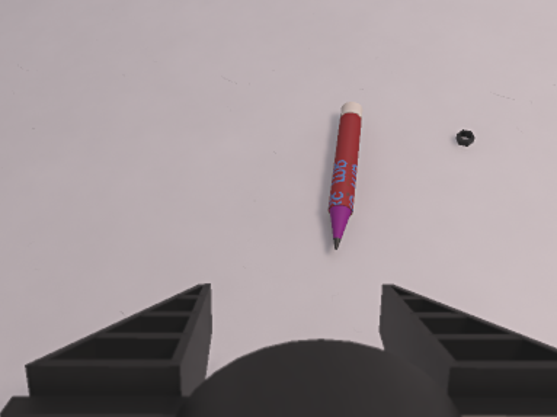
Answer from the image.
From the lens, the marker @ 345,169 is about 30.0 centimeters away.
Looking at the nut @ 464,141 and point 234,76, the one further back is point 234,76.
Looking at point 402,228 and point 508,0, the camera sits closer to point 402,228.
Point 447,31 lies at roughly 38.2 centimeters from the camera.
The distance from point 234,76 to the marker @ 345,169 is 14.1 centimeters.
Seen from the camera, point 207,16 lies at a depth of 43.6 centimeters.
